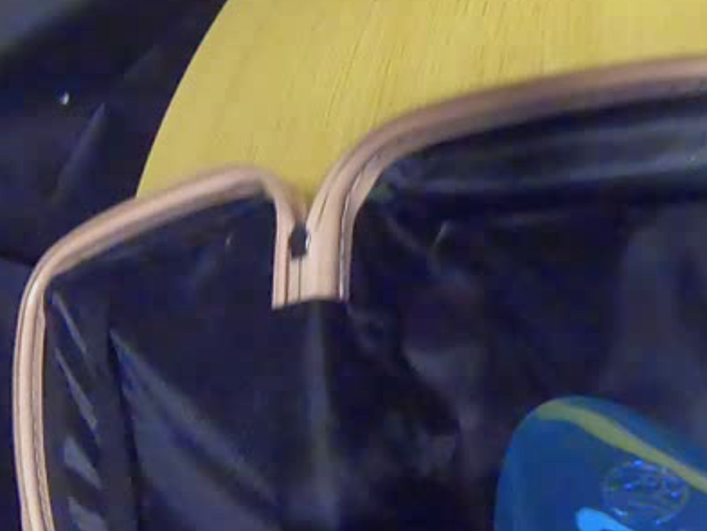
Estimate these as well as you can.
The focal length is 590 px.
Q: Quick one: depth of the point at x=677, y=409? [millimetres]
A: 177mm
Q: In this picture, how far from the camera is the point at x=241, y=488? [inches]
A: 8.5in
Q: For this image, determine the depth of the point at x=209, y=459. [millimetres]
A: 232mm
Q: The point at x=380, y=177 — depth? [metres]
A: 0.221m
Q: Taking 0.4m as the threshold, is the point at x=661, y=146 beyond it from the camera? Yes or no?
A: No
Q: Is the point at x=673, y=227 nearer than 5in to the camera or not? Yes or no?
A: No
